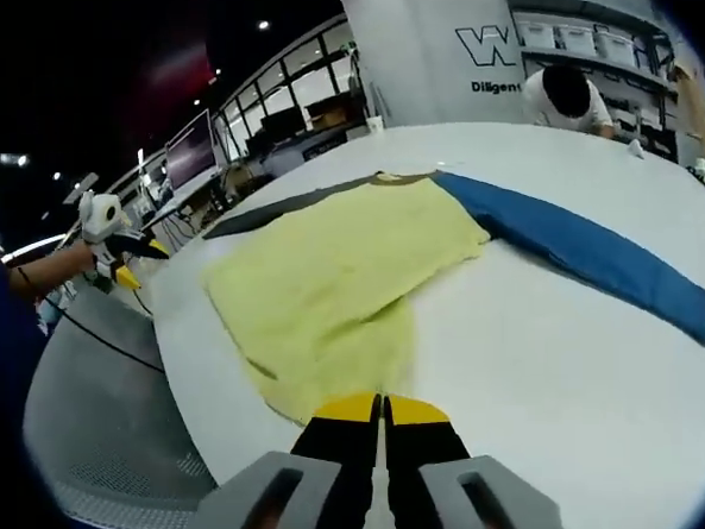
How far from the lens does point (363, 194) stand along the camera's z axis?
419mm

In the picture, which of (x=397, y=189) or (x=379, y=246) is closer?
(x=379, y=246)

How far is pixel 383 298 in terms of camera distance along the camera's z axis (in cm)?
20.3

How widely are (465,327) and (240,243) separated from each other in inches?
16.44

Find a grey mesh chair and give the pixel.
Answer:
[92, 421]

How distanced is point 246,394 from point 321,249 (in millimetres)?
191

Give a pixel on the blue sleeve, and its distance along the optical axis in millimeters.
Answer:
(579, 250), 169 millimeters

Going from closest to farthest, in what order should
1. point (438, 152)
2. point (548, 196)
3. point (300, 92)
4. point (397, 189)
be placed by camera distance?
point (548, 196) < point (397, 189) < point (438, 152) < point (300, 92)

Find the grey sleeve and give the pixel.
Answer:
(276, 206)

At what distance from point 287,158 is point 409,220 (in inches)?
90.11

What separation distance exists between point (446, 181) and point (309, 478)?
1.323 feet

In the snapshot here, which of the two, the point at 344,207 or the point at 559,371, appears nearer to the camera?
the point at 559,371

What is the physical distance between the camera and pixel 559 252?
0.176 meters

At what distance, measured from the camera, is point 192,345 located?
9.76 inches

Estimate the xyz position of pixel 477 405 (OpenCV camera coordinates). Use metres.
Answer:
(0.072, 0.082, 0.116)

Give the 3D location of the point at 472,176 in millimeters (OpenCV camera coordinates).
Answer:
(199, -152, 370)

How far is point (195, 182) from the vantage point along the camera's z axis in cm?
73.5

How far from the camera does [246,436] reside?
14.2 centimetres

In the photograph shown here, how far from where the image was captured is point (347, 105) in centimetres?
252.4

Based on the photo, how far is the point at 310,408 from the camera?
14.9 centimetres
